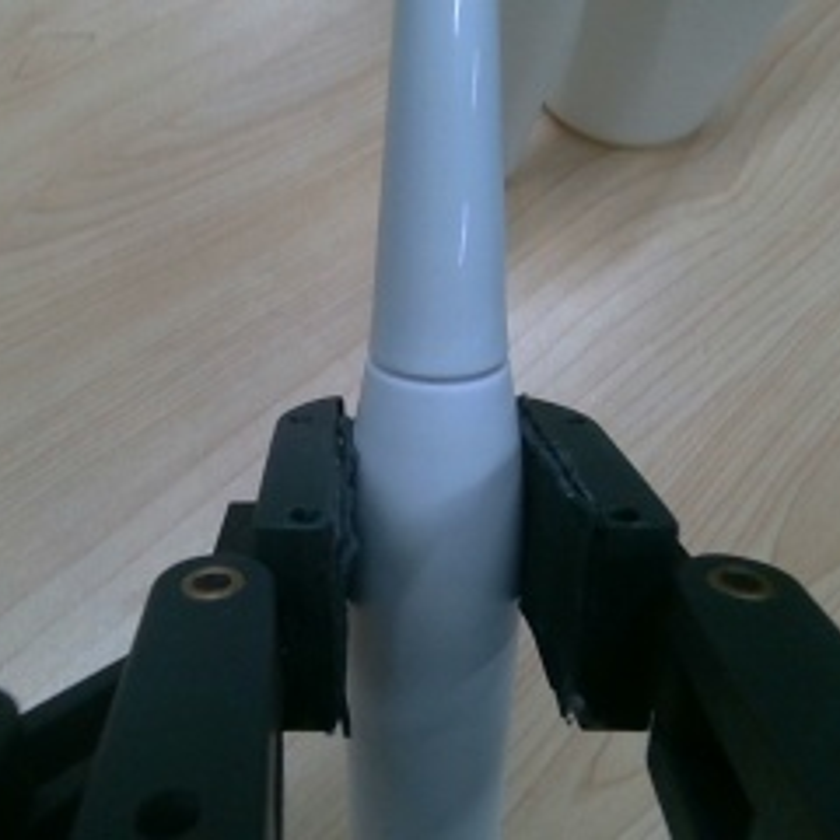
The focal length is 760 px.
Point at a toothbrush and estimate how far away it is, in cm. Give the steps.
Location: (435, 425)
Edges: (359, 418), (516, 421)
Apparent span = √((516 − 359)² + (421 − 418)²) = 157 px
Physical span ≈ 1.9 cm
Distance = focal length × physical span / apparent span = 760 × 1.9 / 157 = 9.2 cm
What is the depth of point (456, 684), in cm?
9.8
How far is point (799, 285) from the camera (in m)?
0.24
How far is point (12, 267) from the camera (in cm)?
23.3
